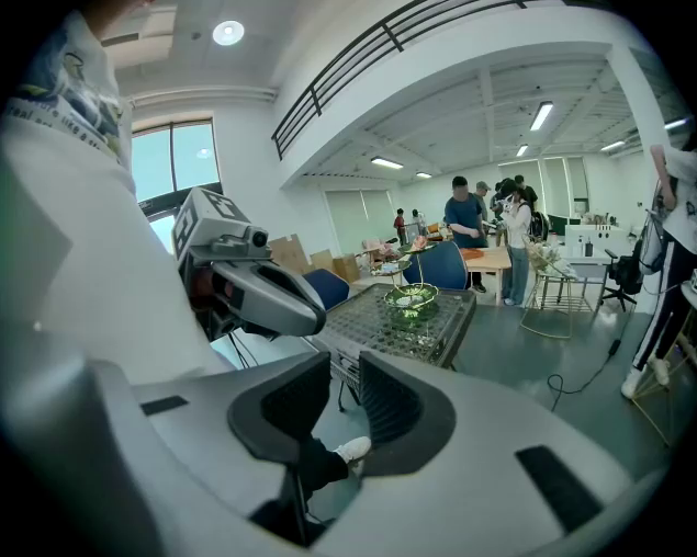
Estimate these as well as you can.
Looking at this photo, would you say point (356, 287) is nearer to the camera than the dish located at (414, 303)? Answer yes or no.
no
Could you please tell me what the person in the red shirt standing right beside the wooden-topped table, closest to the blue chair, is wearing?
The person standing there by the table is wearing a dark blue shirt, not a red one.
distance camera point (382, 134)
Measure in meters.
2.42 metres or so.
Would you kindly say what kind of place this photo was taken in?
A bright indoor workspace with a balcony
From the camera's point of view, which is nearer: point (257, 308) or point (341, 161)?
Point (257, 308) is nearer the lens.
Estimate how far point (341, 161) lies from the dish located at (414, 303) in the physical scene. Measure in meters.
I'd say 4.02 metres.
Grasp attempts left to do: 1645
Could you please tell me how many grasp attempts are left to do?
1645 grasp attempts
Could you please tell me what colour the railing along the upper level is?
The railing along the upper level is black.
